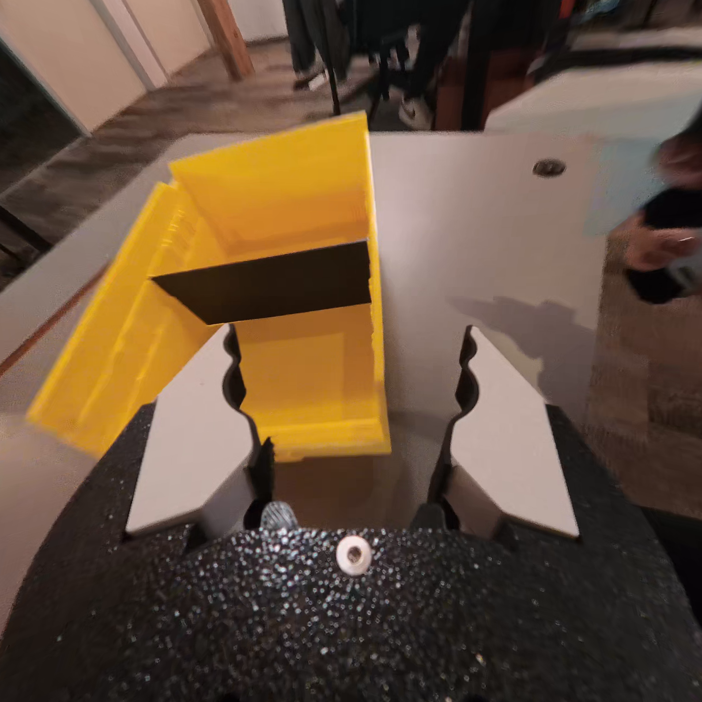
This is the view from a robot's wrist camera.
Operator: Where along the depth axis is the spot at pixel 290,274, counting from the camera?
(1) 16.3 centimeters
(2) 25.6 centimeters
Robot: (2)
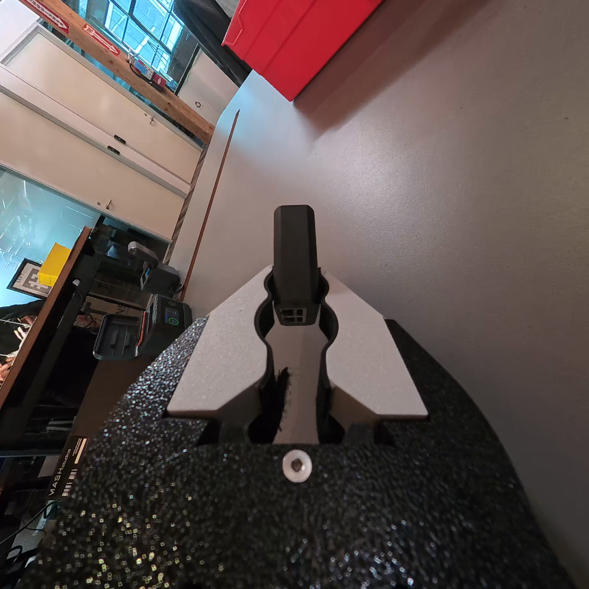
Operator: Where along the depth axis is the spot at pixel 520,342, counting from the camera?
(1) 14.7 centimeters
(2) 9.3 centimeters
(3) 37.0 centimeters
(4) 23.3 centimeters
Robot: (2)
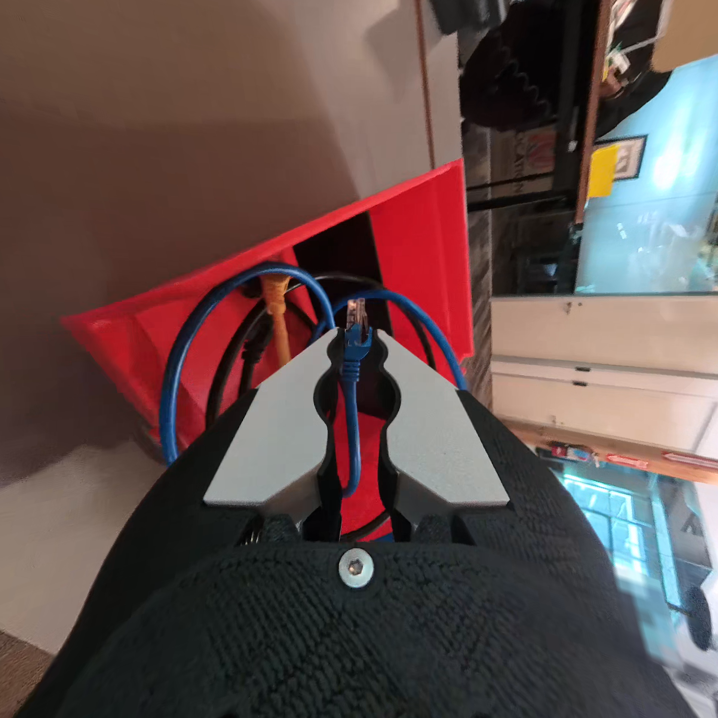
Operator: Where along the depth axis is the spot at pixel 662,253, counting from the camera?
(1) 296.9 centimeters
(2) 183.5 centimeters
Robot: (1)
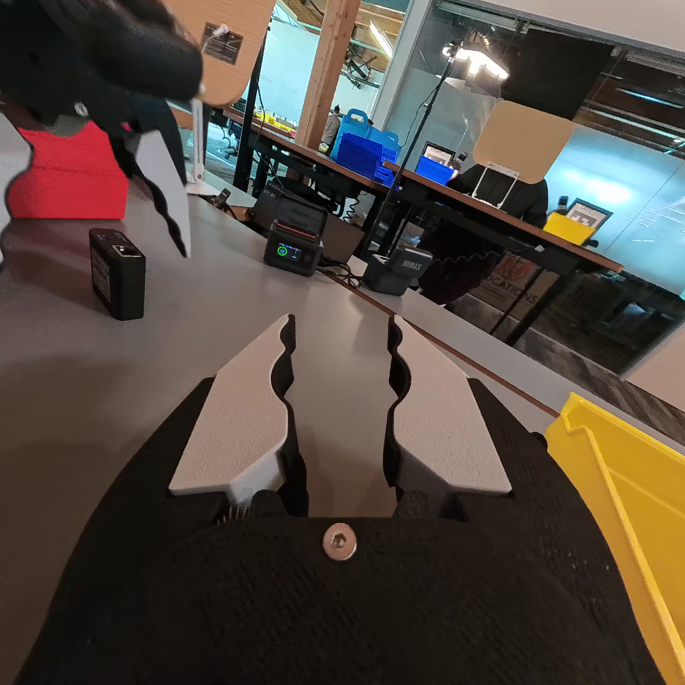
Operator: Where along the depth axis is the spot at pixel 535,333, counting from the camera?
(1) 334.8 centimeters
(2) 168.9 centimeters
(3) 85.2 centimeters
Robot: (1)
